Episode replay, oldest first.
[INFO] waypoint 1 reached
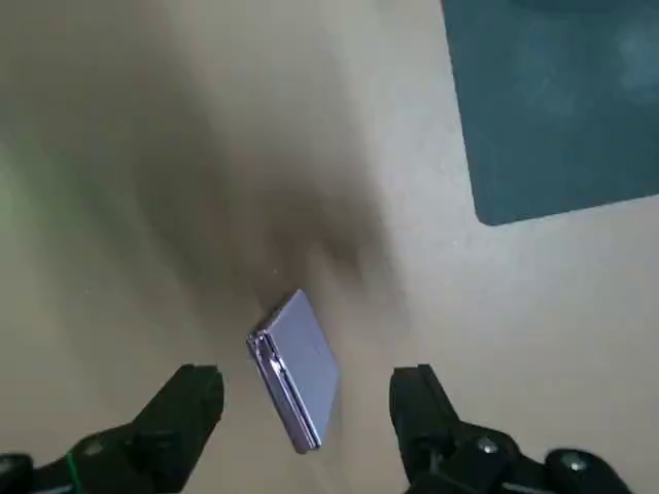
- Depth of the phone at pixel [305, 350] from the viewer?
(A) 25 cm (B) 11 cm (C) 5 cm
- A
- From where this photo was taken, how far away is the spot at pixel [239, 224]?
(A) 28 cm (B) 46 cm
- A
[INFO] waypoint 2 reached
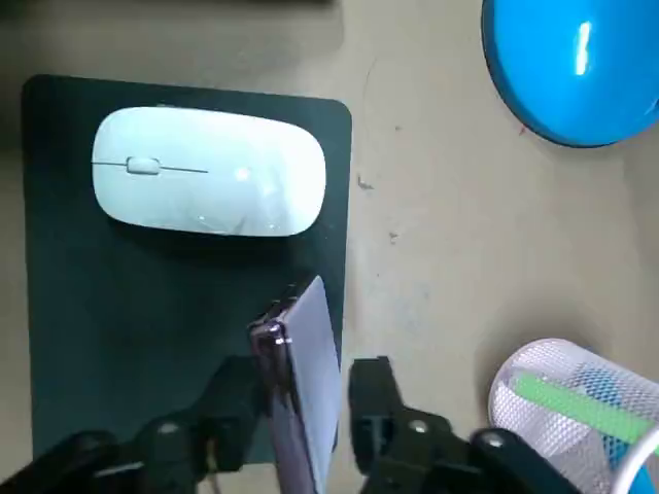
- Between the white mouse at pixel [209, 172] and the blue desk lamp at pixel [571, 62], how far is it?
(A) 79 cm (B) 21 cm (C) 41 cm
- B
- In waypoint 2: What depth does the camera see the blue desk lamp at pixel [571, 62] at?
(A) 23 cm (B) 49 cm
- A
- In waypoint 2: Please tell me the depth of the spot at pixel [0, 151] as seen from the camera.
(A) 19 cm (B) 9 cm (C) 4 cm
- A
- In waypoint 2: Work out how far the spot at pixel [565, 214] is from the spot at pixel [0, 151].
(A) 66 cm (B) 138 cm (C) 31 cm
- C
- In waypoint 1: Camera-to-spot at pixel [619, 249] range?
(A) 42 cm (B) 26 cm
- B
